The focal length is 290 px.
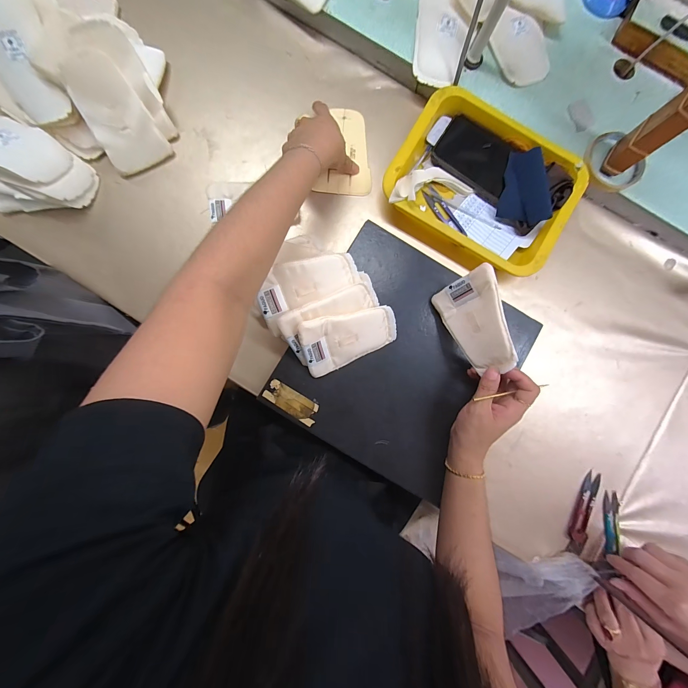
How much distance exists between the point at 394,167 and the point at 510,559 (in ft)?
2.010

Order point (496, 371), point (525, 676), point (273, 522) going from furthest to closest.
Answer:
point (525, 676) → point (496, 371) → point (273, 522)

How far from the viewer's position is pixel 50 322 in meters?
0.308

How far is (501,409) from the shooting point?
347 mm

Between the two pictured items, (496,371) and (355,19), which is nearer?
(496,371)

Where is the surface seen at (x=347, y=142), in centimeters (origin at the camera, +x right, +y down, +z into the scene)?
(0.6, -31.1, 44.9)

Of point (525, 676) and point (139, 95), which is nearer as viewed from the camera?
point (139, 95)

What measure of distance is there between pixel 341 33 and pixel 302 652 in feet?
2.330

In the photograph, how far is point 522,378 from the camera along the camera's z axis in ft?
1.130

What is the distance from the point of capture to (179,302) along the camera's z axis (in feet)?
0.716

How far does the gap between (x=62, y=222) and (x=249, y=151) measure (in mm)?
300

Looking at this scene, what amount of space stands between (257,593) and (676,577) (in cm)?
49.8

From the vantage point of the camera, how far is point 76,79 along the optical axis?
14.65 inches

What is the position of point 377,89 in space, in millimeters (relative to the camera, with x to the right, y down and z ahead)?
(52, -395, 451)

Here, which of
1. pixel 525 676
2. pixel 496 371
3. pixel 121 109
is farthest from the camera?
pixel 525 676

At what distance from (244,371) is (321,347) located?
129mm

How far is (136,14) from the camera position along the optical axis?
1.486 feet

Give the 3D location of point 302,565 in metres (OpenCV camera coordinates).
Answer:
(-0.029, 0.153, 0.202)

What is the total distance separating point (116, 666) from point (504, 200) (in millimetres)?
563

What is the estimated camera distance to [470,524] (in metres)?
0.358

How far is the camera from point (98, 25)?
36.0cm

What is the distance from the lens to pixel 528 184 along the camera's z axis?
419 mm

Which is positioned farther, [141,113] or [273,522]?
[141,113]
